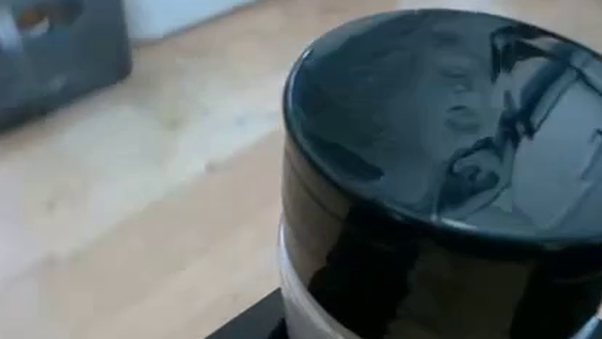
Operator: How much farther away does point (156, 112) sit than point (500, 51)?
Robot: around 26.4 centimeters
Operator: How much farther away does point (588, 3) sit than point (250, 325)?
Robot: around 41.1 centimeters
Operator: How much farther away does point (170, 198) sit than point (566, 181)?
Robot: around 21.9 centimeters
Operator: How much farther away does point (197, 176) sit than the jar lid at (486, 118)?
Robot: around 22.5 centimeters
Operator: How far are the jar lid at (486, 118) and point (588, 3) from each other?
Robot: around 54.6 centimeters
